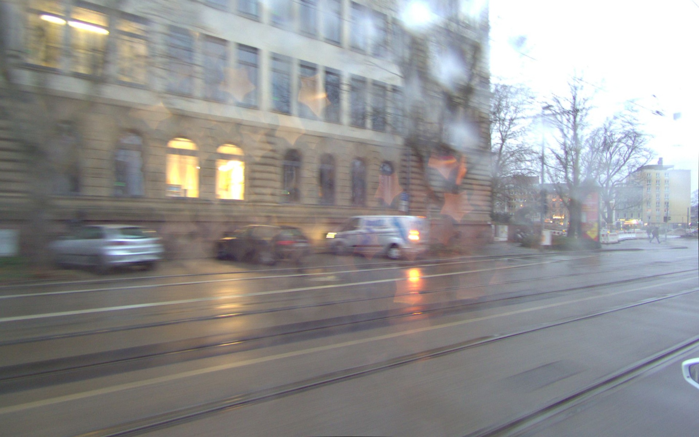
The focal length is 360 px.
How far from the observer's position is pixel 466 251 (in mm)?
18259

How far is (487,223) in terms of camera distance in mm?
28090

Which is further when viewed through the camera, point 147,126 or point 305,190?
point 305,190

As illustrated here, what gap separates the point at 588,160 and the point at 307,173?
747 inches

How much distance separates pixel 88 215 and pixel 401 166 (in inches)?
674

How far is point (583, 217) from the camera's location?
26324 mm

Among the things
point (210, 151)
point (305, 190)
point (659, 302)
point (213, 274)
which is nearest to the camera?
point (659, 302)

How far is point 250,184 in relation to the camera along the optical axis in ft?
60.7

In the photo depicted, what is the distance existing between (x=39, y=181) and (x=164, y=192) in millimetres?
6827

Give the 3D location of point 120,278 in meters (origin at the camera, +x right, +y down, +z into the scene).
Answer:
(-6.75, 1.60, 10.46)

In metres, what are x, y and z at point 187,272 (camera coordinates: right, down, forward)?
(-4.98, 1.50, 10.84)

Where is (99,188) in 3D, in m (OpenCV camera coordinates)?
(-10.76, -1.35, 15.25)

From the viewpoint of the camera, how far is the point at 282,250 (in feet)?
42.3

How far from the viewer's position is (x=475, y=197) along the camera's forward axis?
27.6 m

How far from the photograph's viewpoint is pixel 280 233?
1316 cm

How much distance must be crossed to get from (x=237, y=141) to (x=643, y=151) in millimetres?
24003

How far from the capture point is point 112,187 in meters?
15.8

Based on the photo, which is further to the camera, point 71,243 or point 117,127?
point 117,127

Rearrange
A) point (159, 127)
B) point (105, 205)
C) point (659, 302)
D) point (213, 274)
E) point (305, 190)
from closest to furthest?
1. point (659, 302)
2. point (213, 274)
3. point (105, 205)
4. point (159, 127)
5. point (305, 190)

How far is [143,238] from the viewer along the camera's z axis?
11216 millimetres

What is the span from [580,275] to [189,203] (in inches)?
632

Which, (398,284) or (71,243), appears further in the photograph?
(398,284)

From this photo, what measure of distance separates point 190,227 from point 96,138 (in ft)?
17.0
